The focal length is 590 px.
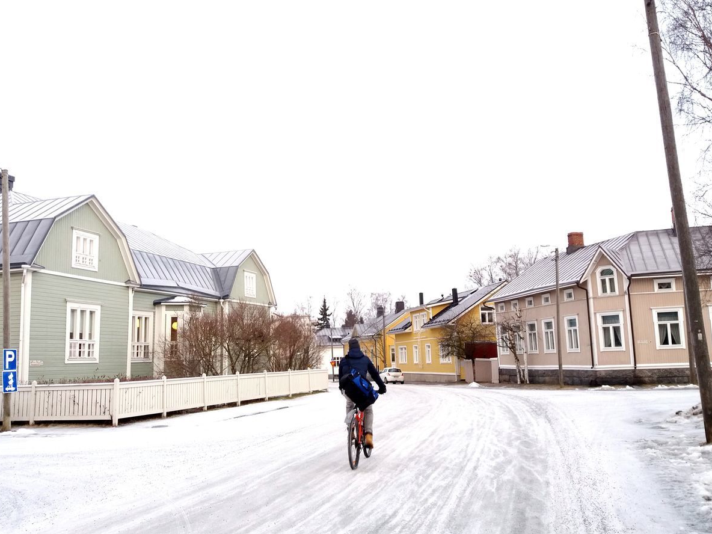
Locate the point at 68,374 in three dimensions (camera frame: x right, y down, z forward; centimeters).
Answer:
(-1055, 397, 2159)

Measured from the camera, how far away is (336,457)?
9.61 m

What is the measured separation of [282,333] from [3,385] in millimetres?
13925

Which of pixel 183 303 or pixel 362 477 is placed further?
pixel 183 303

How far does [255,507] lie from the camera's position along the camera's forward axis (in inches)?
258

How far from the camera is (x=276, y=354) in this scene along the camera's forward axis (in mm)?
28041

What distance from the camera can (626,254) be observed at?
30.7m

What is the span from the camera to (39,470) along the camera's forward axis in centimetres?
958

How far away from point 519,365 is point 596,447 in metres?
27.9

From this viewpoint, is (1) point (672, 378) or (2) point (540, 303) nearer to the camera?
(1) point (672, 378)

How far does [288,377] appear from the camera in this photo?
26.4 m

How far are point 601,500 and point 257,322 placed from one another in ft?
66.8

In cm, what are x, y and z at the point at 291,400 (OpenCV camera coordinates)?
(-267, 555, 2460)

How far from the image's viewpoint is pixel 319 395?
1115 inches

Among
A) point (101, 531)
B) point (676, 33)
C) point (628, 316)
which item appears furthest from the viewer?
point (628, 316)

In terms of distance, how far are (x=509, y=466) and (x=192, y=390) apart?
41.3 feet

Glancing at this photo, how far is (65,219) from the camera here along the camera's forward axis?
71.8 ft

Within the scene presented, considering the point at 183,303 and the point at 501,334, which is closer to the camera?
the point at 183,303

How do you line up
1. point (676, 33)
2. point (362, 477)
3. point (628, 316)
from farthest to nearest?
point (628, 316) → point (676, 33) → point (362, 477)

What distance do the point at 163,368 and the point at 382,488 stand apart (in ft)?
67.2

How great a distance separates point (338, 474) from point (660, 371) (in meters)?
25.5

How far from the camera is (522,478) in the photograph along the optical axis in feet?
25.3

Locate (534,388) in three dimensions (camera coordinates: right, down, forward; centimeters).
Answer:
(945, 643, 3150)
